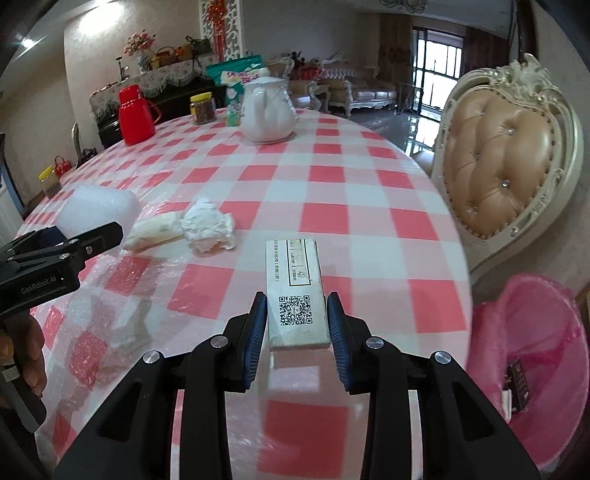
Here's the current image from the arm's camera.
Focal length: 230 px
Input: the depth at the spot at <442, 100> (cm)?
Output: approx. 357.7 cm
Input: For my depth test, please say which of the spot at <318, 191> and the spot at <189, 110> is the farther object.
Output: the spot at <189, 110>
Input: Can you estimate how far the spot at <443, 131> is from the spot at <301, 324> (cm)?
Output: approx. 78.7 cm
